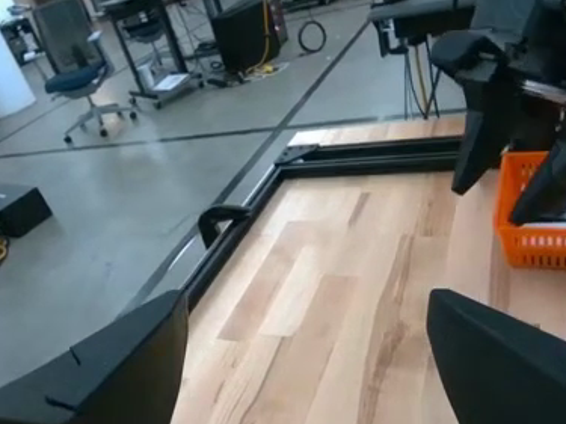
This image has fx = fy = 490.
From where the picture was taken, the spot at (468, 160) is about 33.4cm away.
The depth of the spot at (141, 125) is 452.6cm.
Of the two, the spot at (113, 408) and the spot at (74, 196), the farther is the spot at (74, 196).
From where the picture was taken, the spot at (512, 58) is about 31.8cm away.
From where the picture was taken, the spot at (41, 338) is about 214.9cm away.
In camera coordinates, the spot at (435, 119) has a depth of 82.4cm.
